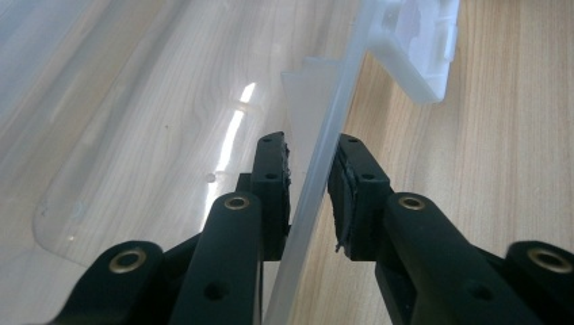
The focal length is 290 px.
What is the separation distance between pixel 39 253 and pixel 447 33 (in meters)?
0.254

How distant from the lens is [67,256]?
6.84 inches

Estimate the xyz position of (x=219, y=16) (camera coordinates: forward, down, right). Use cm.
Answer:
(23.6, -11.7, -5.3)

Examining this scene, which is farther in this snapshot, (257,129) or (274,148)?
(257,129)

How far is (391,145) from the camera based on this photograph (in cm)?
17.8

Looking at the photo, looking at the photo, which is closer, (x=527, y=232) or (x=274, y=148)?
(x=274, y=148)

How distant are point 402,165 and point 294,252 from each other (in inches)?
4.44

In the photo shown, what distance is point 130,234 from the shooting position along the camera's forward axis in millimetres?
174

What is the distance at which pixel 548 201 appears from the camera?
156mm

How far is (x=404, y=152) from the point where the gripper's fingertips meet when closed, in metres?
0.088

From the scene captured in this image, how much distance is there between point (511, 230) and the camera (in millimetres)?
153

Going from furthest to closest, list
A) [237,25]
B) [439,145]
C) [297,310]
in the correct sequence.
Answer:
[237,25] → [439,145] → [297,310]

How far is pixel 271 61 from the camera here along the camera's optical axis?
0.699 ft

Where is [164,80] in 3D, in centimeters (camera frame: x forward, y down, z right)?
(21.7, -6.0, -9.0)

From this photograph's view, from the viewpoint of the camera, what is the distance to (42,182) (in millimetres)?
195

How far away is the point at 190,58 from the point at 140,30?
59 millimetres

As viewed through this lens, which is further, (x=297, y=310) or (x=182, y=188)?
(x=182, y=188)

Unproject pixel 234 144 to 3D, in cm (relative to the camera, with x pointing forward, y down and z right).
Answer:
(19.0, -1.1, -3.3)

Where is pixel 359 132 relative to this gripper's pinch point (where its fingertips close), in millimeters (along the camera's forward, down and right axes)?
(71, -25, 35)

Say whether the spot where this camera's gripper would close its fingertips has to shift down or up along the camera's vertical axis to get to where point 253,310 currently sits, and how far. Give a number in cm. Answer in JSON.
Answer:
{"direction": "down", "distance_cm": 1.8}

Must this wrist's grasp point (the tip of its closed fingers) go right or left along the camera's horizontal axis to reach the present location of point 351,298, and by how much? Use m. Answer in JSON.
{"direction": "right", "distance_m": 0.023}

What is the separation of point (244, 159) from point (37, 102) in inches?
6.87

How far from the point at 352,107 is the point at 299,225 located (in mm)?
124

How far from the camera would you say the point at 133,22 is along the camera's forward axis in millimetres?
245

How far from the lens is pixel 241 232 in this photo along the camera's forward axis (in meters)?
0.066

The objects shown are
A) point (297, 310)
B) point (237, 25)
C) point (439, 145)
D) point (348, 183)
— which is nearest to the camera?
point (348, 183)

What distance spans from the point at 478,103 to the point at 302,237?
0.162 meters
